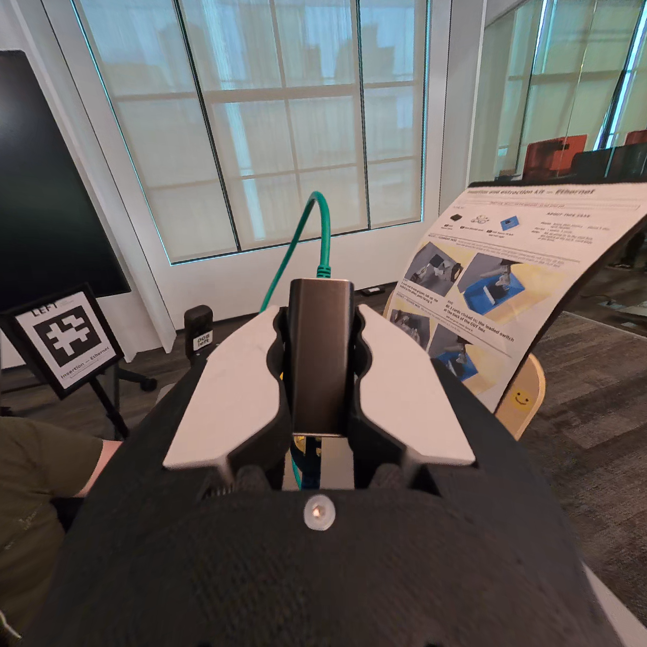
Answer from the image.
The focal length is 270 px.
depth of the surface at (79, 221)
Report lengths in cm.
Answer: Depth: 127.0 cm.
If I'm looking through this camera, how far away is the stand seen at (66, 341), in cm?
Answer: It's roughly 87.9 cm from the lens.
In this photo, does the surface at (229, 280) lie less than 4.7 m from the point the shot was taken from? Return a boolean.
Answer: True
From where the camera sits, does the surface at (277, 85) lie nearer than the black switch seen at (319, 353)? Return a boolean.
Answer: False
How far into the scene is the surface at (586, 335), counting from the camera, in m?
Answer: 2.093 m, roughly.
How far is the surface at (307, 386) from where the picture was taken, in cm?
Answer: Close to 10.4 cm.
